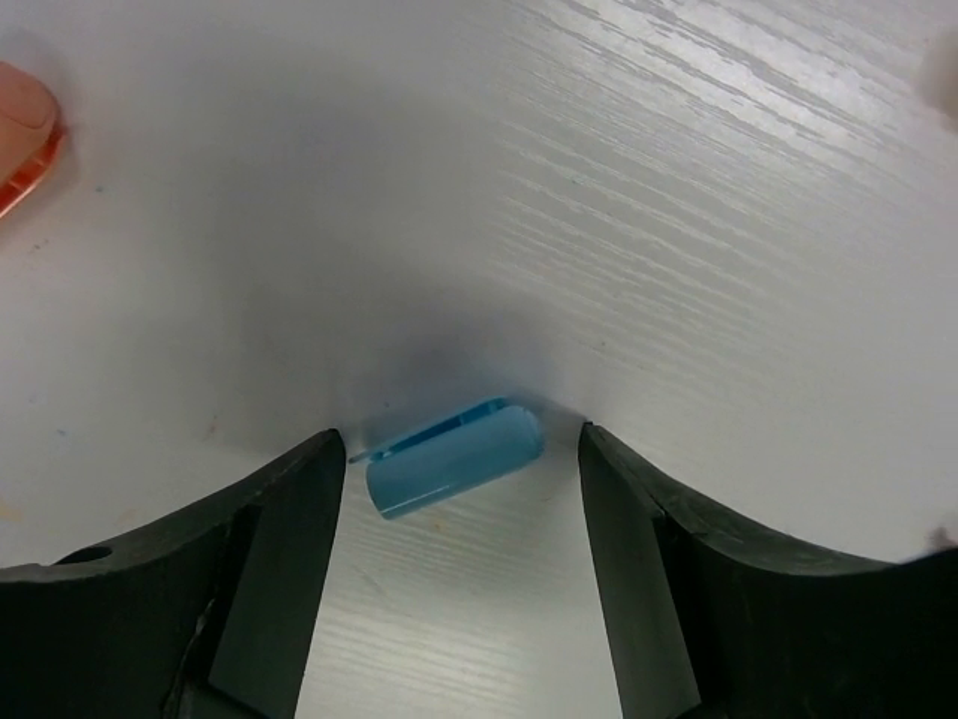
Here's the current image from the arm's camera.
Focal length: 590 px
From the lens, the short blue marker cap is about 14.2 cm away.
